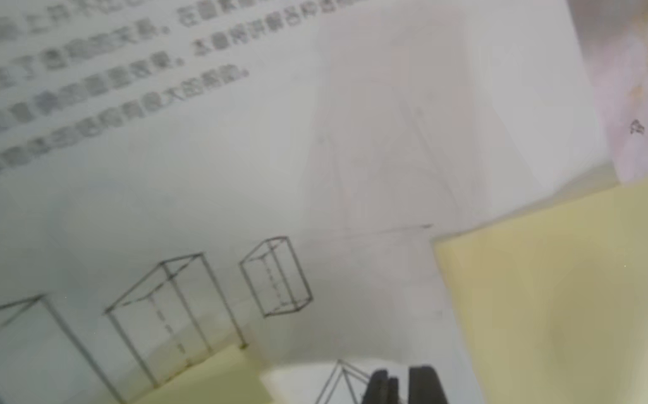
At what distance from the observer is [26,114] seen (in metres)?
0.08

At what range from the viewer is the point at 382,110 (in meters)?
0.10

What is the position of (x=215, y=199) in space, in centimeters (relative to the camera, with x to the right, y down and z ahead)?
(-2.2, -0.1, 9.8)

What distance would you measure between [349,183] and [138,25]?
0.177ft

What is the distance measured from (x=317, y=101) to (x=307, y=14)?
0.02 meters

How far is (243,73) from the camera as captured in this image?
9.0 cm

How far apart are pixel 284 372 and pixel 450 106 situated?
3.07 inches

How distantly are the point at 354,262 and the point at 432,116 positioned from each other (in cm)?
4.2

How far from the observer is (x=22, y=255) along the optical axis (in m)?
0.09

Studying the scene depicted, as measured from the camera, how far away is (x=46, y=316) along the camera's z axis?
0.09 m

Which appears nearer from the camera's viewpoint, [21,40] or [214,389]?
[21,40]

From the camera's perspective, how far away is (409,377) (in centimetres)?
9.2

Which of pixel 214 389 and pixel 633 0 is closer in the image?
pixel 214 389

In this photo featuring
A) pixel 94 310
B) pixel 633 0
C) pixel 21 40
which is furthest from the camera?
pixel 633 0

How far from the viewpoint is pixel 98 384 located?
0.333 feet

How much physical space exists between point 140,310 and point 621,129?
21.3cm

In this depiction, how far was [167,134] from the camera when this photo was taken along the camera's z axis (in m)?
0.09

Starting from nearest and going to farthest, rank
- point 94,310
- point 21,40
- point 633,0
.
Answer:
point 21,40 → point 94,310 → point 633,0

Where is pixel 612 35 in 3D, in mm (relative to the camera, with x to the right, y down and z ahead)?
(131, -71, 166)

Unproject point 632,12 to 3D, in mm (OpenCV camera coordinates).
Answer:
(145, -84, 169)

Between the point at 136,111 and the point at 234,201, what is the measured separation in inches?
1.01

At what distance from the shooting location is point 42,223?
8.7cm
